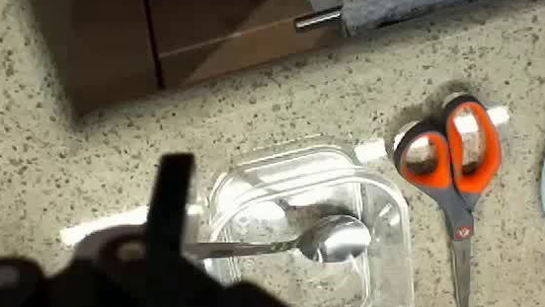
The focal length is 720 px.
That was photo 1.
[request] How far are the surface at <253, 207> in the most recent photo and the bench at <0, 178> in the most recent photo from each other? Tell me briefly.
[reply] ~16.0 cm
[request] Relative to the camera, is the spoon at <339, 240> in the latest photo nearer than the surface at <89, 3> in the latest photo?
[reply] yep
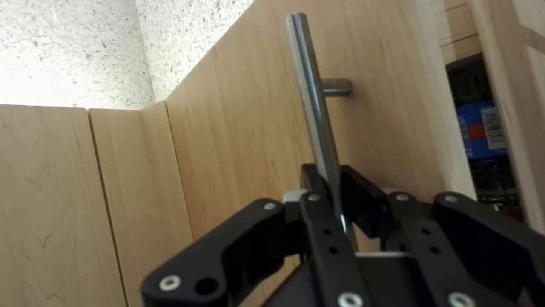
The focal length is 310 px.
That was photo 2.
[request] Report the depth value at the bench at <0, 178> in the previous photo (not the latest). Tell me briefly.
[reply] The bench at <0, 178> in the previous photo (not the latest) sits about 44.0 cm away.
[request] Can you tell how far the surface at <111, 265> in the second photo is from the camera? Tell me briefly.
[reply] The depth is 38.4 cm.
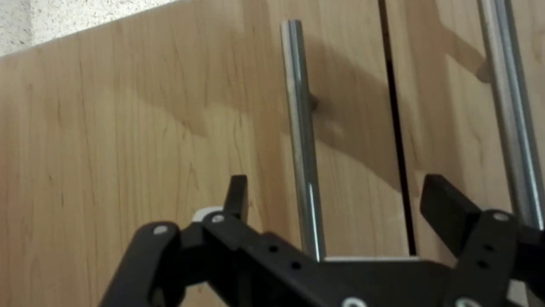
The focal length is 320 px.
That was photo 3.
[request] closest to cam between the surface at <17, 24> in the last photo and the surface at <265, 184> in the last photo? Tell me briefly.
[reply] The surface at <265, 184> in the last photo.
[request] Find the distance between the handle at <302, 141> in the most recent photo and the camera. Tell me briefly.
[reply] Roughly 16.2 cm from the viewpoint.
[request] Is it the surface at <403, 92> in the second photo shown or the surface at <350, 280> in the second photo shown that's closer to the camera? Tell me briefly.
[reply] It's the surface at <350, 280> in the second photo shown.
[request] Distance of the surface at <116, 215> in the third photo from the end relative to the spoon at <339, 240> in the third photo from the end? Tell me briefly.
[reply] Somewhere around 14.9 cm.
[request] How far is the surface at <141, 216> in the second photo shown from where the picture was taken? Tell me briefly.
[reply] Depth: 43.4 cm.
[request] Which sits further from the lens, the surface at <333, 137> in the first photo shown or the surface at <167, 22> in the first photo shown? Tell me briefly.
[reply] the surface at <167, 22> in the first photo shown
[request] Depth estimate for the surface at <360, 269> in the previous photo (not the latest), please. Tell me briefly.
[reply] The depth is 8.2 cm.
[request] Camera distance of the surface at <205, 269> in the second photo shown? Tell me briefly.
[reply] It's 8.8 cm away.
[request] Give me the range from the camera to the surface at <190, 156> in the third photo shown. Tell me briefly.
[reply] The camera is 22.2 cm from the surface at <190, 156> in the third photo shown.
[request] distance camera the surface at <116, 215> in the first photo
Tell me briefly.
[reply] Somewhere near 47.0 cm.
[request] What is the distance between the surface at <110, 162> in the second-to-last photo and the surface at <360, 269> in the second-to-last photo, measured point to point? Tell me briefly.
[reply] 40.7 cm or so.
